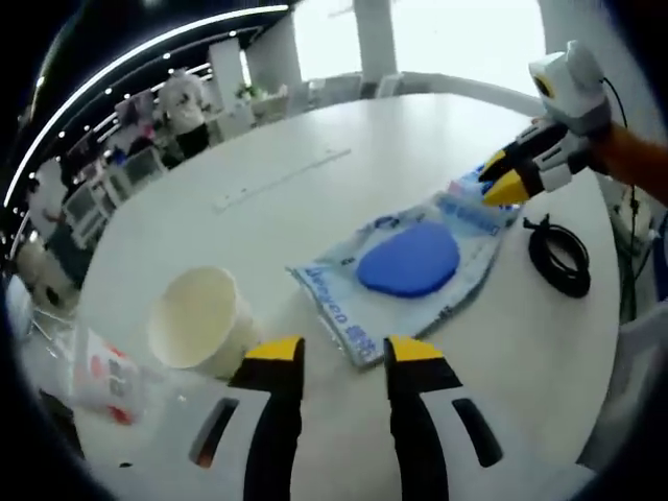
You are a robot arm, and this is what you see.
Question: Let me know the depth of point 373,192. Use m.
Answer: Its depth is about 0.312m.

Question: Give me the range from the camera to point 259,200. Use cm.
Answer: Roughly 33.7cm.

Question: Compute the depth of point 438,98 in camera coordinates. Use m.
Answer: It's about 1.098m away.

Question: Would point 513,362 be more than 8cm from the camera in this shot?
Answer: yes

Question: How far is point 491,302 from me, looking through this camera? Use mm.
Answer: Roughly 166mm from the viewpoint.

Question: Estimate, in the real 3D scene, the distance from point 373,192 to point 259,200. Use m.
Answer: Roughly 0.181m.

